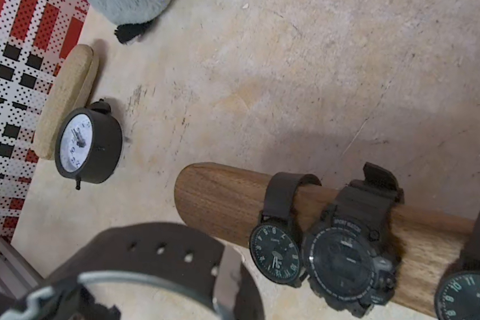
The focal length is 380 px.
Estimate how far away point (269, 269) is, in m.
0.249
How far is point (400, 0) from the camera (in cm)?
31.9
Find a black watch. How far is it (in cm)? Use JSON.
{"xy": [349, 253], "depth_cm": 20.5}
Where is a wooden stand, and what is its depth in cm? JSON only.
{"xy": [217, 191], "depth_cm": 27.7}
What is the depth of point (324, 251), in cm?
21.3
